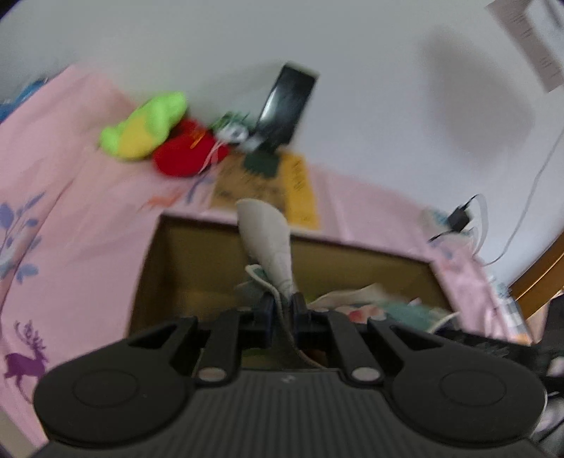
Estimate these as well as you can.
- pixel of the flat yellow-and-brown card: (275,187)
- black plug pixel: (458,218)
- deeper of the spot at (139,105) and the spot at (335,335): spot at (139,105)
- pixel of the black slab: (286,106)
